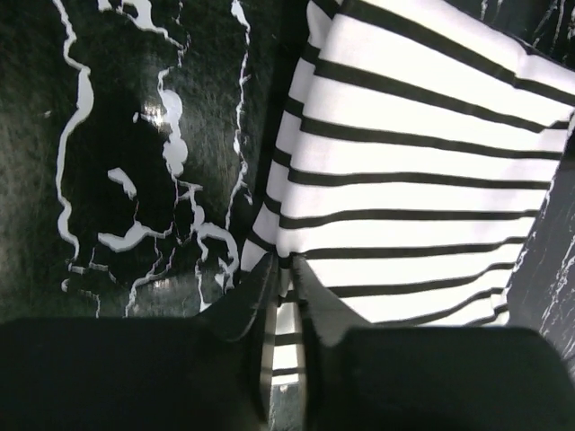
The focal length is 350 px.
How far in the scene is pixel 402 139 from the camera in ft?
0.486

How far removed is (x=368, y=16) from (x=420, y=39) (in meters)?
0.027

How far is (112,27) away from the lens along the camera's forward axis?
10.0cm

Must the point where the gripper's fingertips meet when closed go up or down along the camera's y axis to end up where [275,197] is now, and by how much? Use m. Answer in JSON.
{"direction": "up", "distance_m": 0.028}

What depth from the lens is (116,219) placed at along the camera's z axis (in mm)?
120

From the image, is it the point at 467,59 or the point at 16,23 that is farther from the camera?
the point at 467,59

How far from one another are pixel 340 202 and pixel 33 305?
117mm

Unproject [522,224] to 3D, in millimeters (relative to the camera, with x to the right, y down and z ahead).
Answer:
(152, 4, 225)

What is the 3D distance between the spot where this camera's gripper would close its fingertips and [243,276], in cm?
2.0

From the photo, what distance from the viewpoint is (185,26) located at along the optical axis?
4.31 inches

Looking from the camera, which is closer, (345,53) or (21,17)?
(21,17)

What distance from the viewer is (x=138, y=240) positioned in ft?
0.417

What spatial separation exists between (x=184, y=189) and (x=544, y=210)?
31.0 cm

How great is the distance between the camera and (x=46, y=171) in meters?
0.105

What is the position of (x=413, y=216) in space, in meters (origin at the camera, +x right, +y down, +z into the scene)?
(0.062, -0.001, 0.174)

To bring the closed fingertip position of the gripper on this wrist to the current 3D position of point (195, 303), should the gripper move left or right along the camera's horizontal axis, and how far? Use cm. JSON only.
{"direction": "left", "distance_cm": 3.8}

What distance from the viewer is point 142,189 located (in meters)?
0.121

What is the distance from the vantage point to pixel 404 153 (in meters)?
0.153

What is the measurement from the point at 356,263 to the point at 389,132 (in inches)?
2.42

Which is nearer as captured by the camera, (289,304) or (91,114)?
(91,114)

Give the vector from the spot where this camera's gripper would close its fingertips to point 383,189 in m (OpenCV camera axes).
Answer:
(0.044, -0.033, 0.006)

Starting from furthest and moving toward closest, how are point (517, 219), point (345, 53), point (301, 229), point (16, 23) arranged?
point (517, 219), point (301, 229), point (345, 53), point (16, 23)

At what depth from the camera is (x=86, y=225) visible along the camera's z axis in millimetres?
116

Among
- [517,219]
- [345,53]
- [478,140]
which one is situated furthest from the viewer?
[517,219]

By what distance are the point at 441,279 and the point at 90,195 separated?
0.601 feet

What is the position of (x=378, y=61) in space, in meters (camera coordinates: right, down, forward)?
(0.032, -0.056, 0.123)

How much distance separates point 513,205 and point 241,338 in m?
0.208
